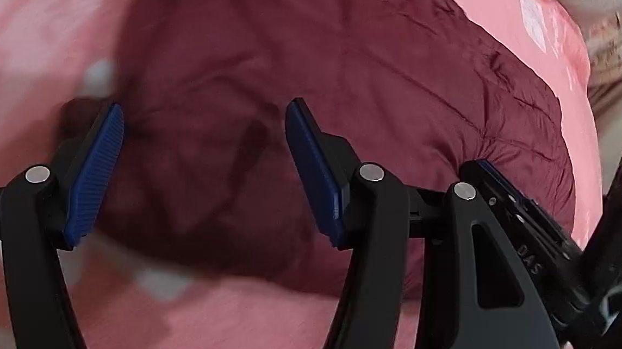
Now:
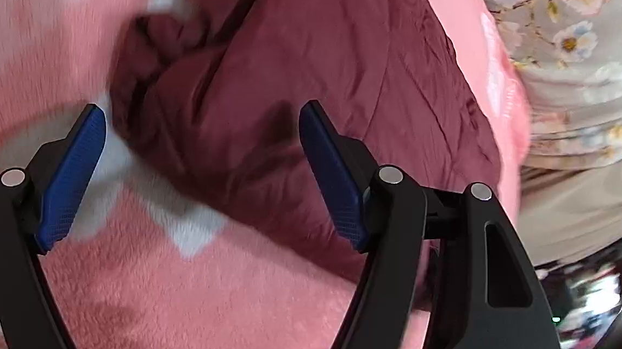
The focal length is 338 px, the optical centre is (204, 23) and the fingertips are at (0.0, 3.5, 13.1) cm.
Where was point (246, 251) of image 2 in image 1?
[234, 290]
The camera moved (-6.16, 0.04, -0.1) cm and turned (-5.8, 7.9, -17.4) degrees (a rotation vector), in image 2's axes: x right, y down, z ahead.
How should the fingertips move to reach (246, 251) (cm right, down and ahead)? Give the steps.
Match in image 1: (234, 290)
Lens distortion: too large to triangulate
Depth by eye ≈ 13.8 cm
Right of the camera ≈ 2.1 cm
Down from the camera ≈ 11.2 cm
Offset = (right, down, depth) − fingertips = (2.1, 11.2, 13.8) − (0.0, 3.5, 13.1) = (2.1, 7.7, 0.7) cm
Between the fingers? no
